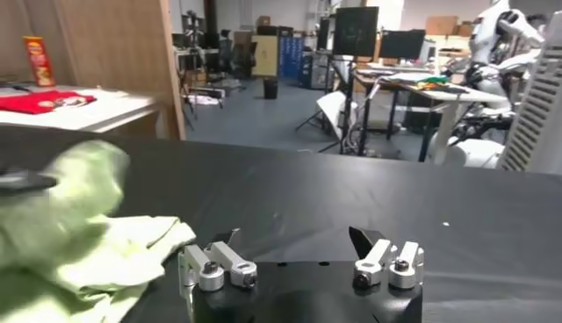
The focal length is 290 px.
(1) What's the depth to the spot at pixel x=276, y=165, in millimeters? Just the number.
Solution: 575
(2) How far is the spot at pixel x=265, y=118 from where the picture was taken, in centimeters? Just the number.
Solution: 401.0
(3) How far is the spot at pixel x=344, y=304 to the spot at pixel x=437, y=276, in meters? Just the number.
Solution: 0.240
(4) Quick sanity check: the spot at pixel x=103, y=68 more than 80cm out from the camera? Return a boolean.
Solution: true
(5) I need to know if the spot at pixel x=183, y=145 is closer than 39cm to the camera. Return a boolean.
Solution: false
